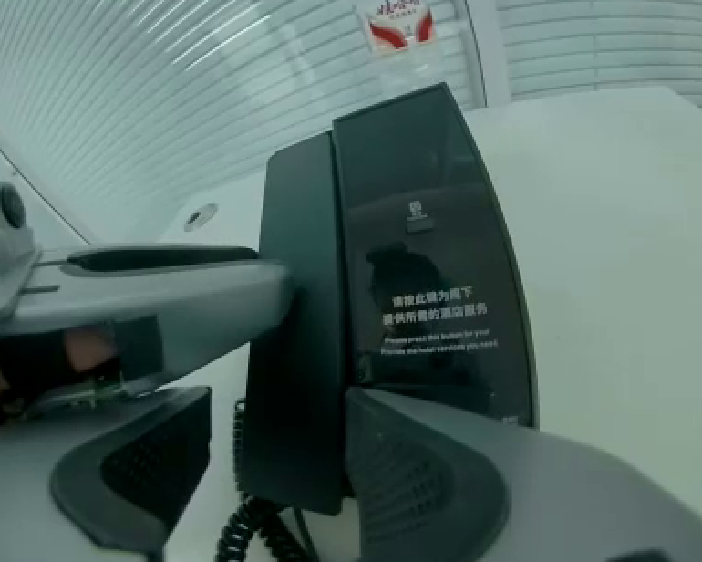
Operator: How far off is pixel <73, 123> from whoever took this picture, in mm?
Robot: about 331 millimetres
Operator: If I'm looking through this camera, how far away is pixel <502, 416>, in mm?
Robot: about 97 millimetres
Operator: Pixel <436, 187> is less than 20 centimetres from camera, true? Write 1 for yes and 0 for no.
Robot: 1
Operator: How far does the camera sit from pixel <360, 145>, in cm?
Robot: about 14.6 centimetres
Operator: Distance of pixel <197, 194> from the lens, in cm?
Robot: about 48.6 centimetres
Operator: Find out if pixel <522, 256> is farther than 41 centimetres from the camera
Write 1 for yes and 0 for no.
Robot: 0
